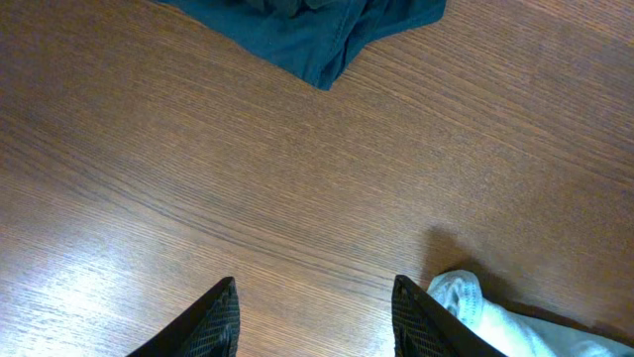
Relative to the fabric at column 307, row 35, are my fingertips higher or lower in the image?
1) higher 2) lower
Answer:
2)
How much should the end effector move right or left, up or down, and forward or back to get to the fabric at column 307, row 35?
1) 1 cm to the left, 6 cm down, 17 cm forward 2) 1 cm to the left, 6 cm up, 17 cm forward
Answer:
2)
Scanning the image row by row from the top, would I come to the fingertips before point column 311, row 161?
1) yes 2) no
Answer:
2)
